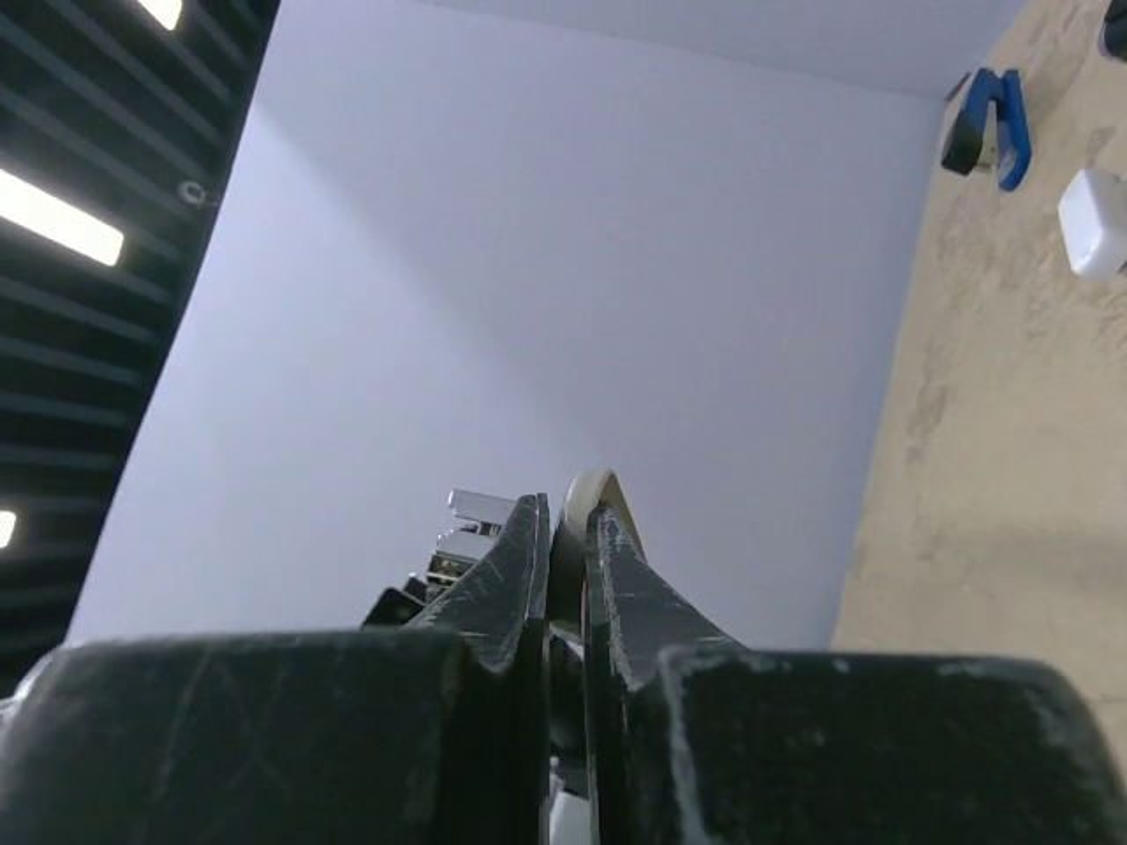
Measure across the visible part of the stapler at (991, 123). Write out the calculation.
Real span ≈ 6.0 cm
Edge pixels: (959, 112), (1029, 137)
Span in pixels = sqrt((1029 - 959)^2 + (137 - 112)^2) = 74 px
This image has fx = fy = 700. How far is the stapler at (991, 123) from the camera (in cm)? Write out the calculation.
Distance = focal length * real span / span in pixels = 700 * 6.0 / 74 = 56.8 cm
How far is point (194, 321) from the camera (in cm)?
92.3
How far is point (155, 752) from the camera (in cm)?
3.1
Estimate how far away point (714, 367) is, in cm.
85.3
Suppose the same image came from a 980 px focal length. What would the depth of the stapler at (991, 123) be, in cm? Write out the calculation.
Distance = focal length * real span / span in pixels = 980 * 6.0 / 74 = 79.5 cm
